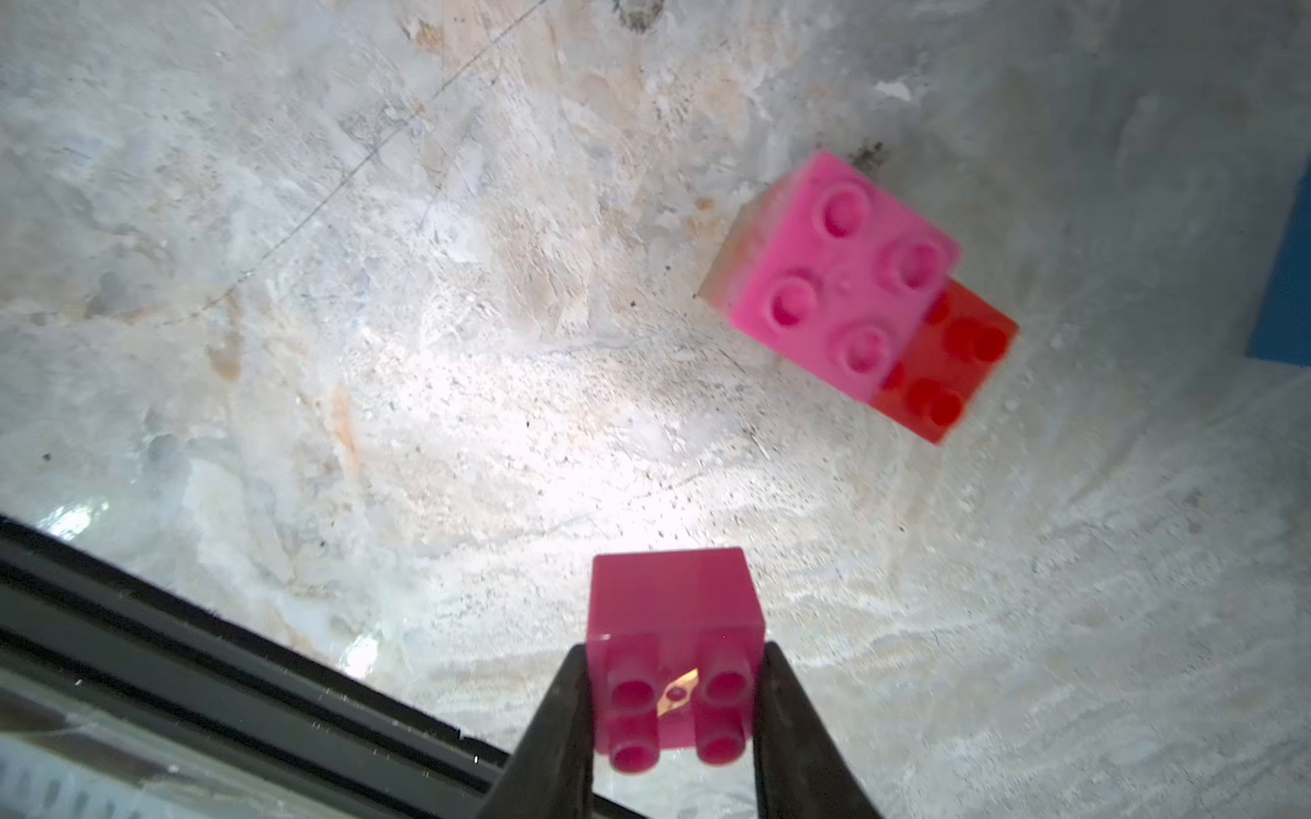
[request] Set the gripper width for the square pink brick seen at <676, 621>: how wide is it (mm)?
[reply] I'd put it at 31 mm.
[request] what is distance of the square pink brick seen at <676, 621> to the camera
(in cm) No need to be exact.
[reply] It's roughly 8 cm from the lens.
